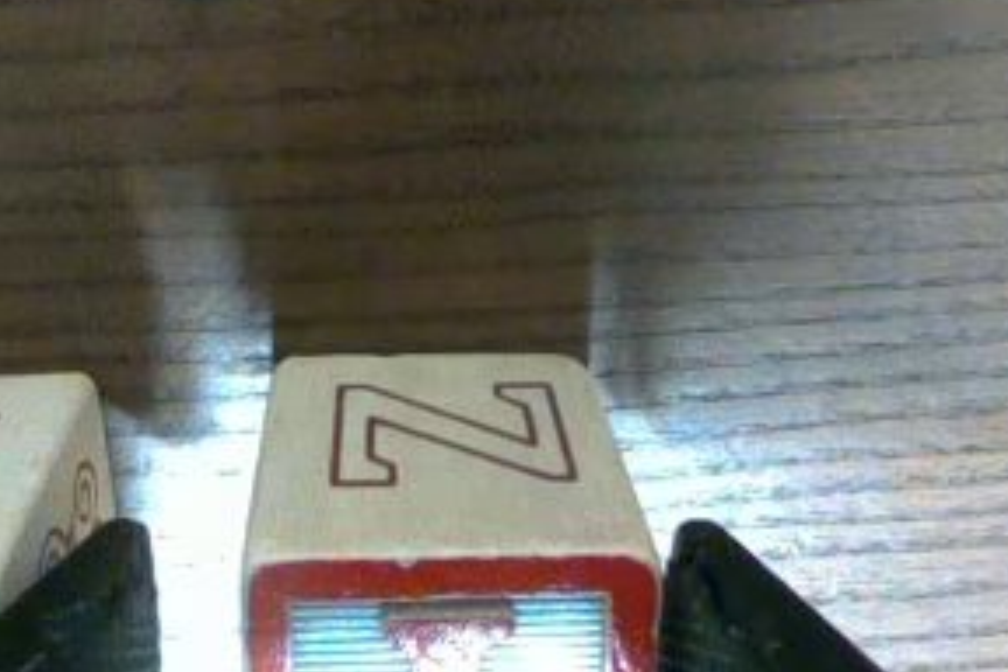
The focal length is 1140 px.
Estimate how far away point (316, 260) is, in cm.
10.4
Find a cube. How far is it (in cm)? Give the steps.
Pixel: (453, 568)
Opposite edges: (246, 584), (656, 584)
Apparent span = 656 - 246 = 410 px
Real span: about 3.0 cm
Depth = focal length * real span / apparent span = 1140 * 3.0 / 410 = 8.3 cm
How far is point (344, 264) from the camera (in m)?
0.104
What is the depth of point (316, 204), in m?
0.102
